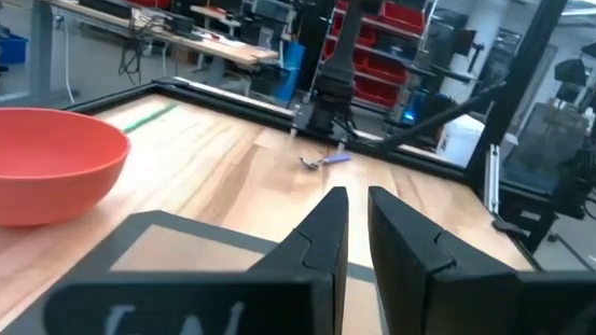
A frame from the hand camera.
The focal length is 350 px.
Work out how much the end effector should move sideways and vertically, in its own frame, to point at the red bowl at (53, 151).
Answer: Shift 31.1 centimetres to the left and 8.0 centimetres down.
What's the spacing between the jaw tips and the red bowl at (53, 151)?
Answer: My estimate: 41.0 centimetres.
